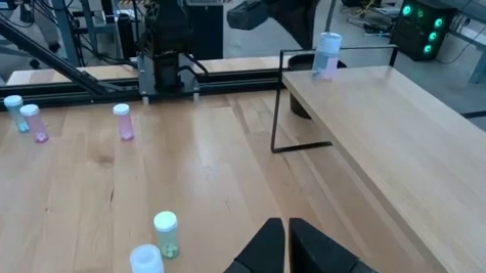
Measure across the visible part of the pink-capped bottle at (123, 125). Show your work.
Physical size ≈ 6.7 cm
Edges: (120, 103), (125, 140)
Size in pixels = √((125 - 120)² + (140 - 103)²) = 37 px
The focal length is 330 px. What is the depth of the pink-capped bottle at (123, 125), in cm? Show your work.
Distance from the camera = focal length × physical size / size in pixels = 330 × 6.7 / 37 = 59.8 cm
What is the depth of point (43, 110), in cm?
66.6
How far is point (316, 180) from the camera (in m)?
0.552
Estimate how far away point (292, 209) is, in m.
0.499
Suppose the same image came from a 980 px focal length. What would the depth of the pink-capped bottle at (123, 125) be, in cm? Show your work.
Distance from the camera = focal length × physical size / size in pixels = 980 × 6.7 / 37 = 177.5 cm
